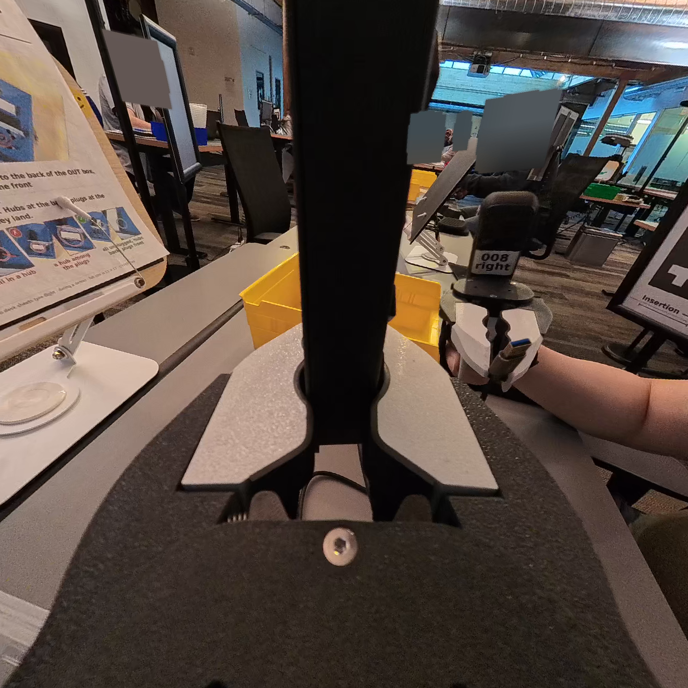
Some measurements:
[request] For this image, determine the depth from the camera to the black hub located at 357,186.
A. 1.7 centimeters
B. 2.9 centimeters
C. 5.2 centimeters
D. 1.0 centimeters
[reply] C.
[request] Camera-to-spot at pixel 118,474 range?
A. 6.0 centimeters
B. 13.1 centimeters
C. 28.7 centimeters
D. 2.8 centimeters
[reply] C.
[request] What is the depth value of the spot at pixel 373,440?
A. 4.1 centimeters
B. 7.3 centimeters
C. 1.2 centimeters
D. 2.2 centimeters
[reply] B.
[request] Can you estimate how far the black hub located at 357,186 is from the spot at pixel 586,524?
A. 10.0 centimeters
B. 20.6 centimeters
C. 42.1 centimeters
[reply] C.
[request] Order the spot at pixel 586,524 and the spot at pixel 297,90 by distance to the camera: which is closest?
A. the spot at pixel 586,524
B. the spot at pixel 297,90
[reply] B.
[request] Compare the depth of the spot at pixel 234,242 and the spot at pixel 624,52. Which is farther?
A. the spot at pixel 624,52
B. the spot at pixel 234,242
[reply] A.
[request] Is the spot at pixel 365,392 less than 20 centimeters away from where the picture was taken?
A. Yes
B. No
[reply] A.
